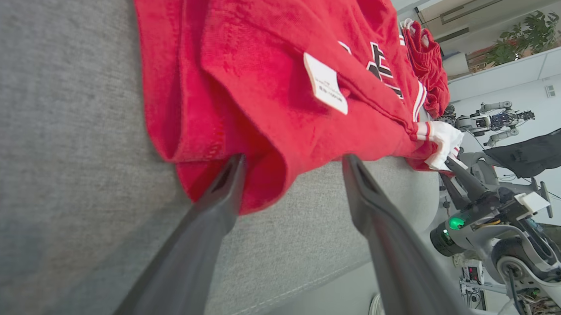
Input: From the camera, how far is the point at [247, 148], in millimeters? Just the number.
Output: 107
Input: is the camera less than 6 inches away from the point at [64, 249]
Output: Yes
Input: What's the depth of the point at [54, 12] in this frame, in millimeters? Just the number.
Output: 68
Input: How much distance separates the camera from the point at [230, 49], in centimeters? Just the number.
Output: 10.0
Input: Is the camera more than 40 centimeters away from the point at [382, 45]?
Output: No
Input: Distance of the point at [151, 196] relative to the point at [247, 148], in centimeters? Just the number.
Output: 4.2
